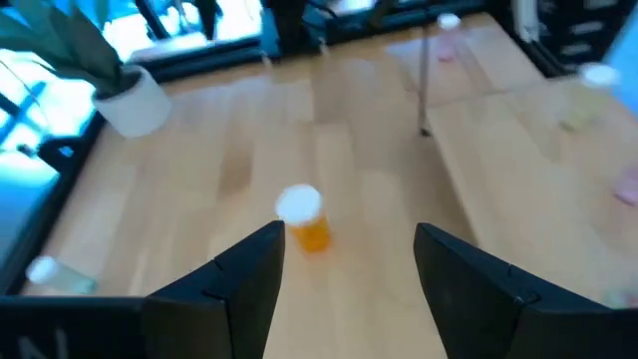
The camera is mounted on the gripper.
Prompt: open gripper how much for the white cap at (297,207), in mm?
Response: 45 millimeters

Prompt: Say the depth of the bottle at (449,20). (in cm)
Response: 46.1 centimeters

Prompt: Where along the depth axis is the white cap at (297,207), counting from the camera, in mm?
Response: 308 millimeters

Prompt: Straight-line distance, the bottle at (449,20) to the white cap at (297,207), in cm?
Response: 36.4 centimeters

